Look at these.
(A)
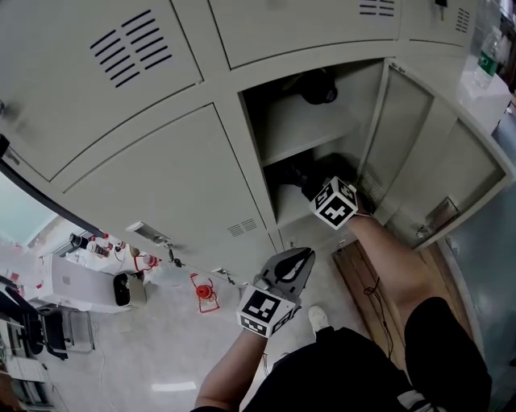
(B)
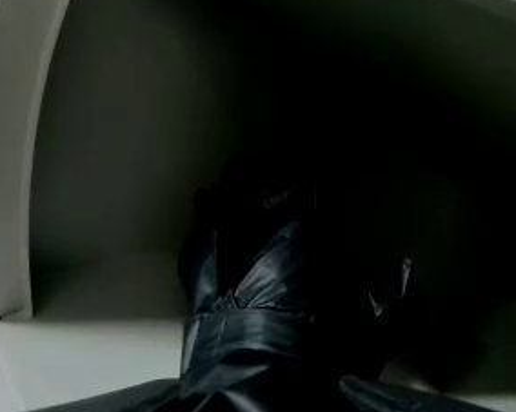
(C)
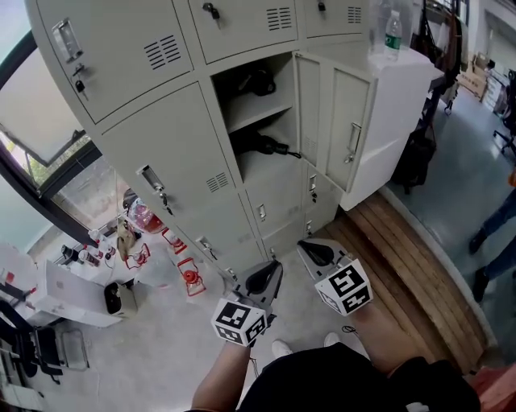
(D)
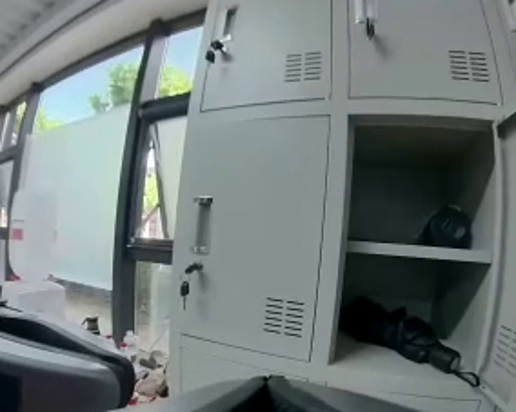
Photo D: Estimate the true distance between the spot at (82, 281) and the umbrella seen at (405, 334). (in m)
1.935 m
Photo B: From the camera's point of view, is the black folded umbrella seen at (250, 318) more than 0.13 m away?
no
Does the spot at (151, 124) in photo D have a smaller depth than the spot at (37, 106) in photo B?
no
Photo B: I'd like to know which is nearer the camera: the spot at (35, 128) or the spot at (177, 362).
the spot at (35, 128)
